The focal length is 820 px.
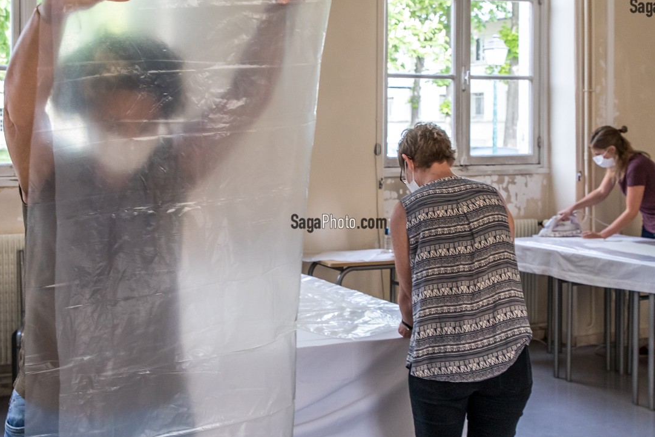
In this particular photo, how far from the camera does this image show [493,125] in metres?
5.26

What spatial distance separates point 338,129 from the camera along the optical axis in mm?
4639

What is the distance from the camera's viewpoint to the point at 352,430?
2109mm

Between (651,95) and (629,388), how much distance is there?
80.7 inches

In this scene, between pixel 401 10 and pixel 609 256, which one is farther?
pixel 401 10

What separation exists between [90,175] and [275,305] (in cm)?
32

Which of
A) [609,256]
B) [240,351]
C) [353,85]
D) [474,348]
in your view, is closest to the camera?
[240,351]

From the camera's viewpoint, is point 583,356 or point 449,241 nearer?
point 449,241

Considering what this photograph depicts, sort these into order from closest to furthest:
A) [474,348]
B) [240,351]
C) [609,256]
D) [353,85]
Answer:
[240,351]
[474,348]
[609,256]
[353,85]

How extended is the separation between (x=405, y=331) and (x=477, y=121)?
3296mm

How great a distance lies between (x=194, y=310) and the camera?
1133mm

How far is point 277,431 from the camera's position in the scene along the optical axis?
1205mm

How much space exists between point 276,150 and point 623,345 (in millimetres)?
4014

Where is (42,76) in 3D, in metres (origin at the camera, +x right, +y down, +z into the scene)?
(-0.37, -0.19, 1.07)

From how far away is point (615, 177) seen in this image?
185 inches

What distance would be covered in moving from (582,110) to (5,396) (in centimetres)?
372

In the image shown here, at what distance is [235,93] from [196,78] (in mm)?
57

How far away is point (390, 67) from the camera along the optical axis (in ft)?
16.1

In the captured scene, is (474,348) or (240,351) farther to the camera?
(474,348)

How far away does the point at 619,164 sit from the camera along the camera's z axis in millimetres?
4586

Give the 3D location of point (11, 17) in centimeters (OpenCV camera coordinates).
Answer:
(-157, -100, 409)

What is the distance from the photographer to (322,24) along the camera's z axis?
1196 millimetres

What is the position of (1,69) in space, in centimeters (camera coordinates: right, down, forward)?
(-164, -75, 413)
